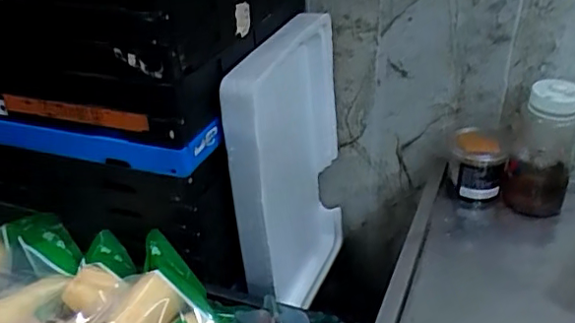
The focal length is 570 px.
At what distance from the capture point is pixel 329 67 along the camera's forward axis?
0.98m

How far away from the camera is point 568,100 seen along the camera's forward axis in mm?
760

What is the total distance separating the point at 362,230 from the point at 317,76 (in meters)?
0.36

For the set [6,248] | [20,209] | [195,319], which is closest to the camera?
[195,319]

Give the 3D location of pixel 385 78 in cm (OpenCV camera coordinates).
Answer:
(16.7, -14.2, 97.2)

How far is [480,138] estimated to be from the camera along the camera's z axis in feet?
2.84

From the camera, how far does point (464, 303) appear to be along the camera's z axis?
70.5 centimetres

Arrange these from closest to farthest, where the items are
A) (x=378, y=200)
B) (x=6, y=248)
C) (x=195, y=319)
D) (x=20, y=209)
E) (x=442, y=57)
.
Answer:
(x=195, y=319) → (x=6, y=248) → (x=20, y=209) → (x=442, y=57) → (x=378, y=200)

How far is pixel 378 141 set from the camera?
40.80 inches

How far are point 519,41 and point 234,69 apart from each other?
44.0cm

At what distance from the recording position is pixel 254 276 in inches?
31.74

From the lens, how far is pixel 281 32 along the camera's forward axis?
2.794 feet

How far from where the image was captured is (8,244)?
750 millimetres

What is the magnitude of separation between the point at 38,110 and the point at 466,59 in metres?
0.64

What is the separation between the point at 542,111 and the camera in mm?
782

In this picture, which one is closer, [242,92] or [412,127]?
[242,92]

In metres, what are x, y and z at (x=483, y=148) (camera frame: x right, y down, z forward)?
(0.294, -0.020, 0.854)

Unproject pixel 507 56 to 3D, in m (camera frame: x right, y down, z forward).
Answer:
(0.339, -0.162, 0.879)

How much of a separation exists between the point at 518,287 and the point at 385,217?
0.39 metres

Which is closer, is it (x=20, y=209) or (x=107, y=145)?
(x=107, y=145)

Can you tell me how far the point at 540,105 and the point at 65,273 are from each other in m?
0.67

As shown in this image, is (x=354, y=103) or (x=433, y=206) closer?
(x=433, y=206)

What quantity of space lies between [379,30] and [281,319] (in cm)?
50.3
